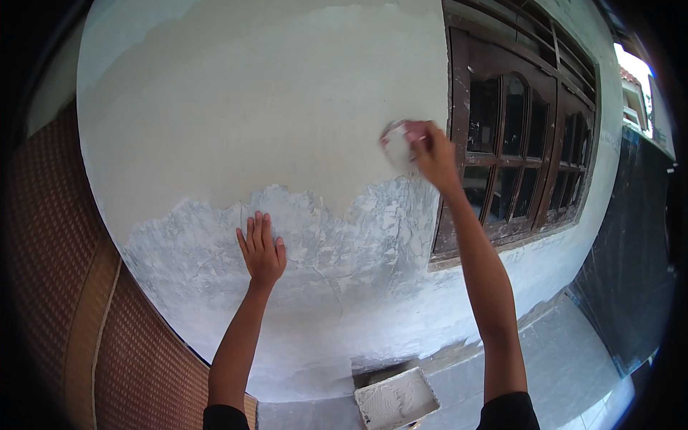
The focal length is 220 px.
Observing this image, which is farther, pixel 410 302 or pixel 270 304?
pixel 410 302

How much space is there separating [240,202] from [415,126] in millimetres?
358

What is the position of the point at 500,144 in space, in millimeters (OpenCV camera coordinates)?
(423, -194, 465)

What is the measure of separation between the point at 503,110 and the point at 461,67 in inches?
6.95

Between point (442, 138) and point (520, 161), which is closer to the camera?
point (442, 138)

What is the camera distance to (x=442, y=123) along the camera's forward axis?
15.28 inches

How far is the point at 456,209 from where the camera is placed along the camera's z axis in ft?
1.069

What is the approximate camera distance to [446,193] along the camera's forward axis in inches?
13.18

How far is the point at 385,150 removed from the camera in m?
0.398

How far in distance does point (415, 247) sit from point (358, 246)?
15.0 centimetres

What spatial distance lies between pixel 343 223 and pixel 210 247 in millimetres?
314

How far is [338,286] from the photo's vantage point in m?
0.555

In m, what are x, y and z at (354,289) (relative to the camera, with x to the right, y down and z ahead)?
(0.028, 0.200, 0.568)

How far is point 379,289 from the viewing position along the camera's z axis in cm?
58.1

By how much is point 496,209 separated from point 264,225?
11.476ft

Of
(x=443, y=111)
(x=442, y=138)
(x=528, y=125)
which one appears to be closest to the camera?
(x=442, y=138)

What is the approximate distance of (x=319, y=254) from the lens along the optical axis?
493mm

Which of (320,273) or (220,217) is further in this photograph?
(320,273)

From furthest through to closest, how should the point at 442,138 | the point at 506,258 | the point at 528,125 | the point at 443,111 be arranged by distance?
the point at 506,258, the point at 528,125, the point at 443,111, the point at 442,138

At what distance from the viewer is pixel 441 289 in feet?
2.088

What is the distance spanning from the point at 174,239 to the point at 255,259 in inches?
8.79

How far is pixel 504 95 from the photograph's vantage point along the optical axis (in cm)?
39.9

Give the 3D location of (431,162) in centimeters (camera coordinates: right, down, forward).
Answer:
(14.5, -8.8, 33.9)
